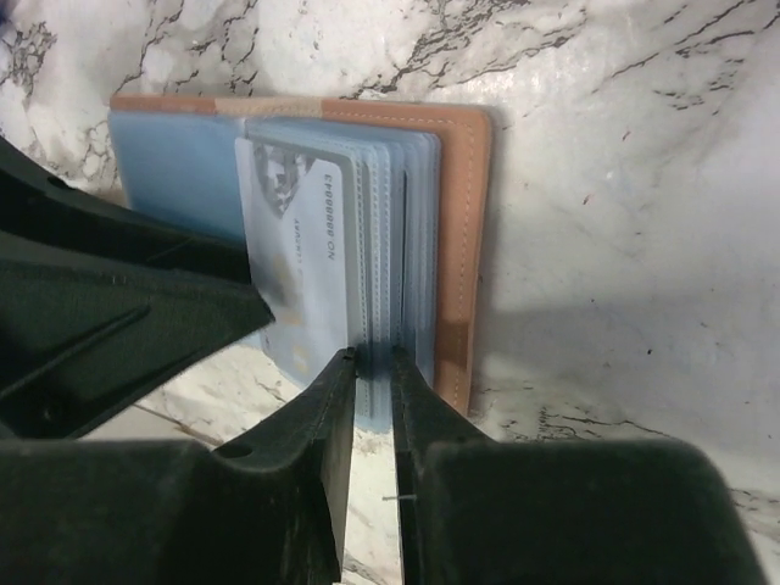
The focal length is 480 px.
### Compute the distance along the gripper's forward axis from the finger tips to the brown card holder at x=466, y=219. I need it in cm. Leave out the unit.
2.0

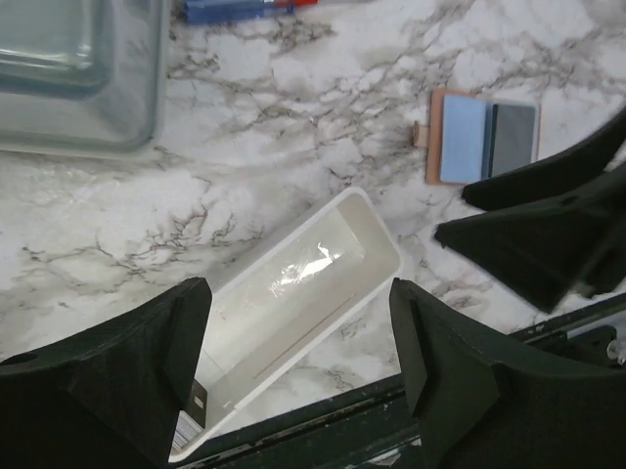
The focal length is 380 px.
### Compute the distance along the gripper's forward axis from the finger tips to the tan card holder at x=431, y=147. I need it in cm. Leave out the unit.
26.5

